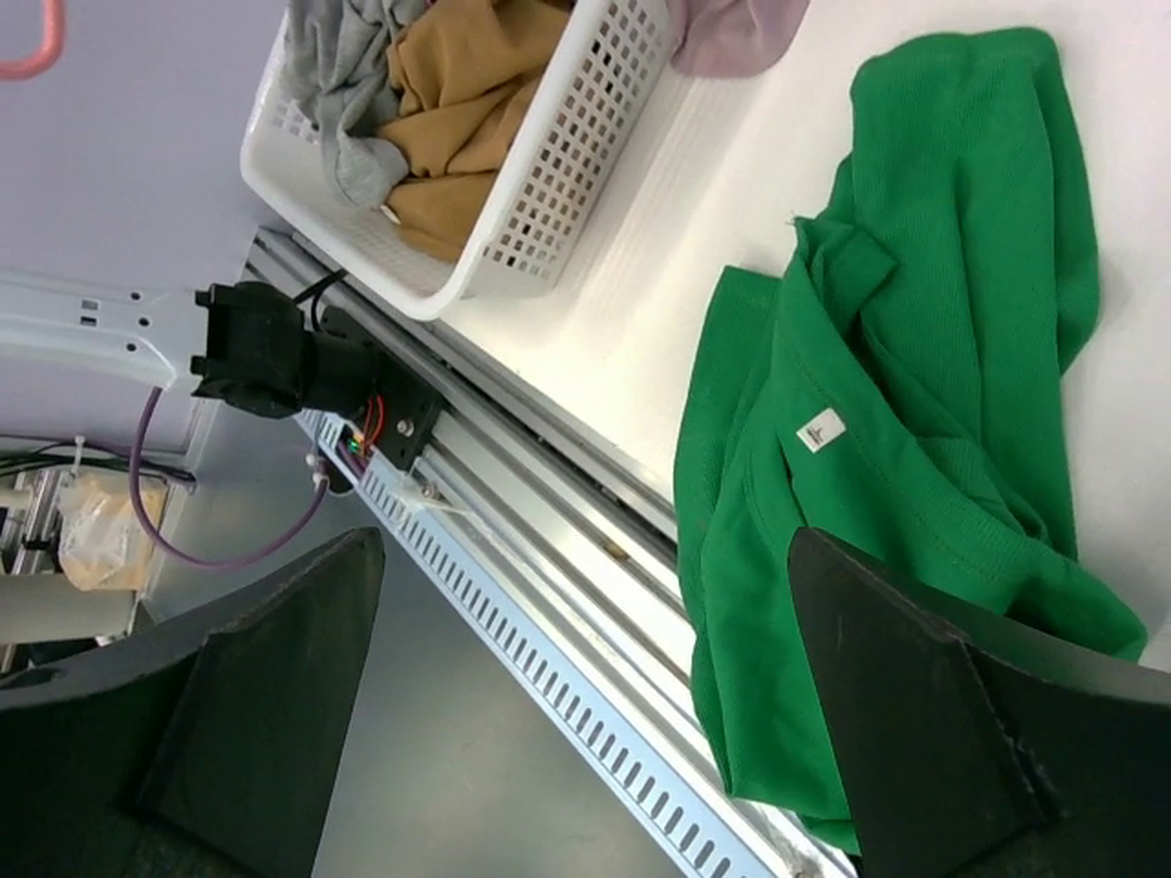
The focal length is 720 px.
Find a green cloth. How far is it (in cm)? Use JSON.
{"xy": [928, 315], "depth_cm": 31.4}
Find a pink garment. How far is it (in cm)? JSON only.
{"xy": [725, 37], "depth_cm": 42.0}
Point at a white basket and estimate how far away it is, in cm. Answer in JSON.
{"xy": [608, 63], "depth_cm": 40.0}
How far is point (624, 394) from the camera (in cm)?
44.3
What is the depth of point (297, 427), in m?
0.688
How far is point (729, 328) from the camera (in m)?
0.386
